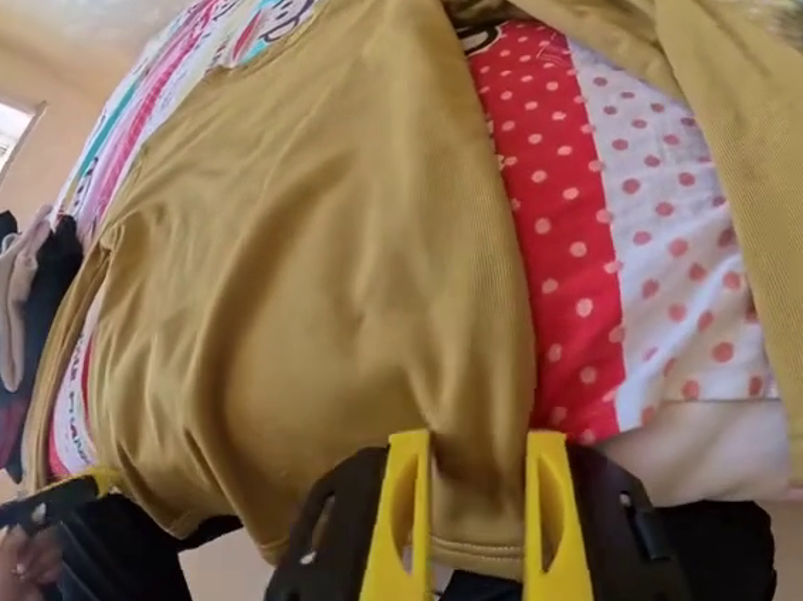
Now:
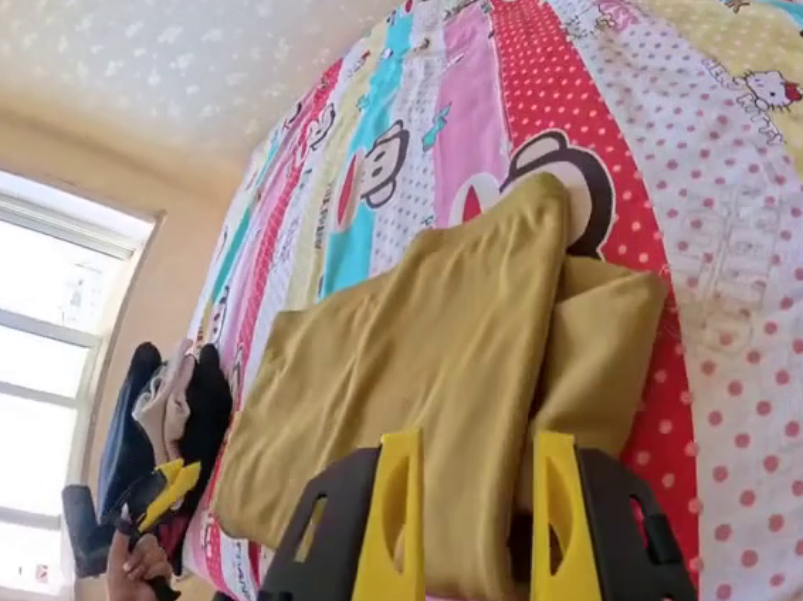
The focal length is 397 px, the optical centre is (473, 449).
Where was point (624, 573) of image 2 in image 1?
on the gripper
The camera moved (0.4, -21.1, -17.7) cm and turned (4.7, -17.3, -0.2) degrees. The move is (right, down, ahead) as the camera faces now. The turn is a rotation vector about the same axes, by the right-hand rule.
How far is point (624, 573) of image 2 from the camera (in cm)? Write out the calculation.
Same point in image 1: it moves with the camera, so can't triangulate
Depth by eye ≈ 7.5 cm
